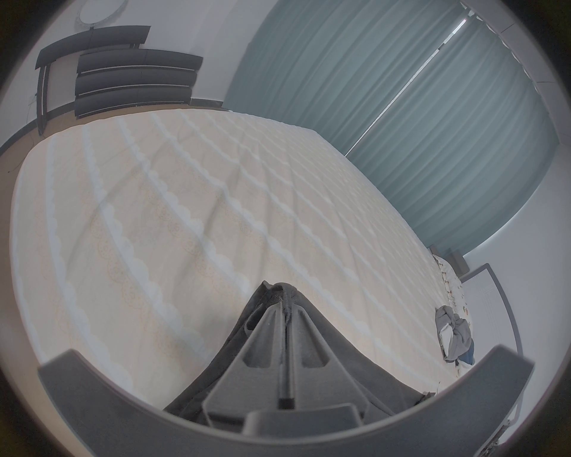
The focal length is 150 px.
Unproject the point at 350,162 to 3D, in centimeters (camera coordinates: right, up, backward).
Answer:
(45.2, 45.9, -97.2)

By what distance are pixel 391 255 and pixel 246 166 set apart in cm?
49.1

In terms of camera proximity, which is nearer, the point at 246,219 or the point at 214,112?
the point at 246,219

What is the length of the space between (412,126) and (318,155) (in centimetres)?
110.7

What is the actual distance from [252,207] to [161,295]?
171 millimetres

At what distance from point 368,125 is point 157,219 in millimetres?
1583

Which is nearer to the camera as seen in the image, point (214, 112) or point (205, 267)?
point (205, 267)

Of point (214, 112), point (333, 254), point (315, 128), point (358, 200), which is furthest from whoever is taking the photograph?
point (315, 128)

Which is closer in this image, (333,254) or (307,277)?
(307,277)

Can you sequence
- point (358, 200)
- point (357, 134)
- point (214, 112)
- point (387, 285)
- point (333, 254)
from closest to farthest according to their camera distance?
1. point (333, 254)
2. point (387, 285)
3. point (214, 112)
4. point (358, 200)
5. point (357, 134)

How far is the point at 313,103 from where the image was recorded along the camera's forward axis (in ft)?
4.004

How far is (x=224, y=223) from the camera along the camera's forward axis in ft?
0.643

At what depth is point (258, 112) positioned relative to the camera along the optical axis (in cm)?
152.6

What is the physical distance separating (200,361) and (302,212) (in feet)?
0.894

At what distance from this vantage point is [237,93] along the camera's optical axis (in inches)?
58.91

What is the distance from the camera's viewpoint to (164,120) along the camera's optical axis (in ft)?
0.813

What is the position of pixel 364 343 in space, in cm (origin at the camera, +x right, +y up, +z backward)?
(12.5, -18.1, -19.3)

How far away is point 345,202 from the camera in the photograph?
1.500ft

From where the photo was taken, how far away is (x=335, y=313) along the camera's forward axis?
0.203 meters

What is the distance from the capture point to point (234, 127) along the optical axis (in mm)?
394

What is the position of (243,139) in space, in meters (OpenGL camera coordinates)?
(-0.111, 0.239, -0.370)

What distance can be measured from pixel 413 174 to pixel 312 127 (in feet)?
3.485

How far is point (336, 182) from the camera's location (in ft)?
1.724
